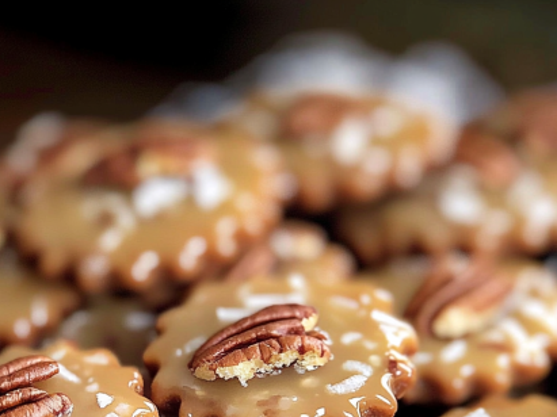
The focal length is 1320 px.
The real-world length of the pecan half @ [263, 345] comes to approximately 30 millimeters.
